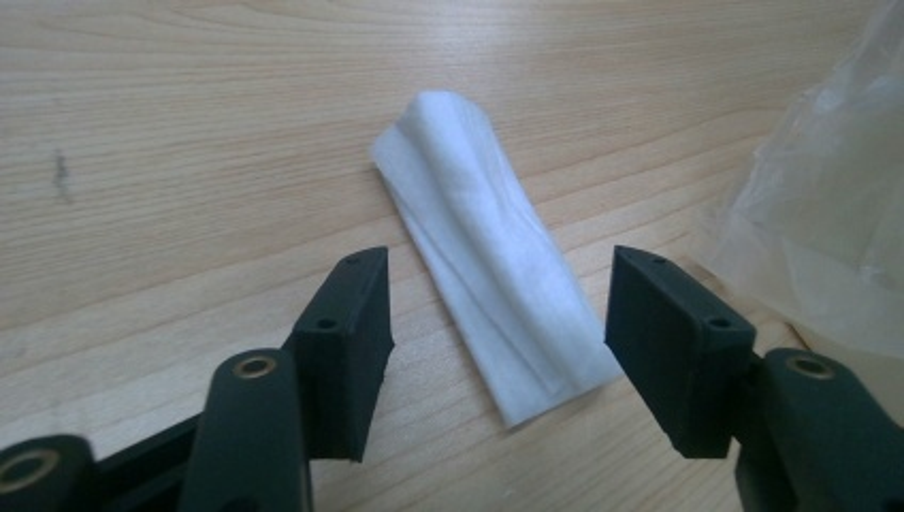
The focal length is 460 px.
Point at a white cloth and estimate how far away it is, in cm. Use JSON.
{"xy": [529, 325], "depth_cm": 12.6}
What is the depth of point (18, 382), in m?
0.106
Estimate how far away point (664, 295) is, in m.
0.079
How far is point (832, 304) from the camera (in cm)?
12.3
